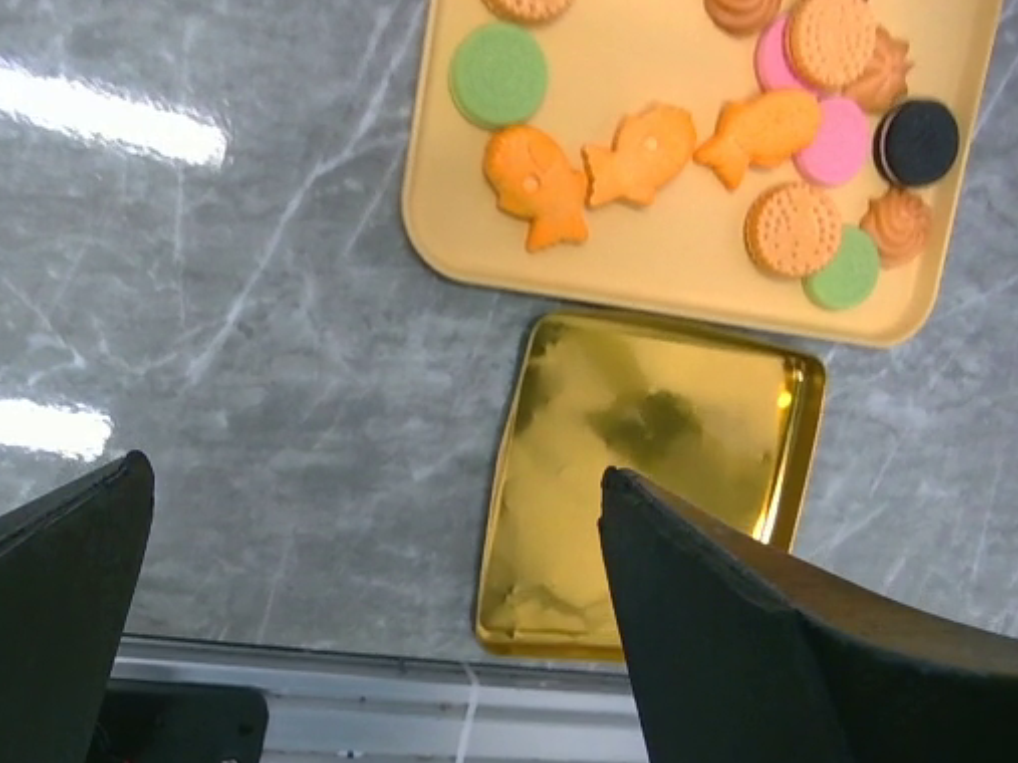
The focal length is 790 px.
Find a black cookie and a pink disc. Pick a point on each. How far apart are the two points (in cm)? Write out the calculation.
Black cookie: pixel (918, 135), depth ≈ 40.6 cm
Pink disc: pixel (838, 151), depth ≈ 40.0 cm
Gap in the image plane ≈ 4.7 cm
Depth gap = 40.6 - 40.0 = 0.6 cm
Total distance = √(gap in the image plane² + depth gap²) = √(4.7² + 0.6²) = 4.7 cm
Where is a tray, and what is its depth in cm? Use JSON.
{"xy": [637, 41], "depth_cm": 36.9}
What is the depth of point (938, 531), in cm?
47.2
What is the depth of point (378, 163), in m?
0.348
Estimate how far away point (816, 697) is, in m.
0.071
